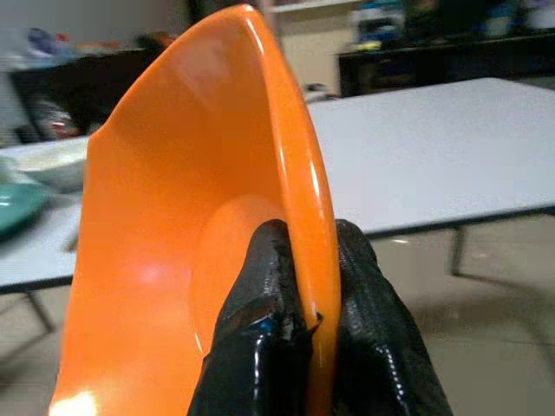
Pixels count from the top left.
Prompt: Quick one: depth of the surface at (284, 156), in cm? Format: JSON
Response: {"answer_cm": 7}

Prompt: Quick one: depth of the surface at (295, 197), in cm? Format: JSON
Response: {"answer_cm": 7}

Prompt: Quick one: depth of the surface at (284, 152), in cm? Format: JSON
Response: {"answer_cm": 7}

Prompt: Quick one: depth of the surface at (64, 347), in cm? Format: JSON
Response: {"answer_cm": 18}

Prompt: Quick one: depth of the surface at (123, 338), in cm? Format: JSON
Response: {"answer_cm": 18}

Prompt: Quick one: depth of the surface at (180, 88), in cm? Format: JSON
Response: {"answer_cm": 14}

